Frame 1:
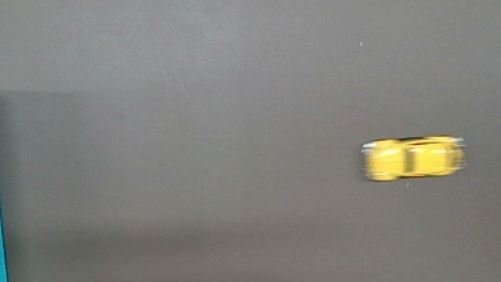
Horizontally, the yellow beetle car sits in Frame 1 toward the right.
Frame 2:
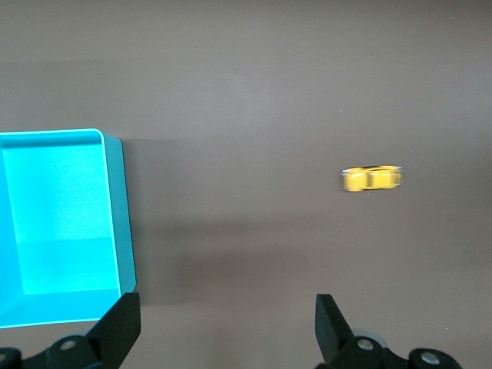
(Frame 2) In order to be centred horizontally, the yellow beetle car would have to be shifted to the left.
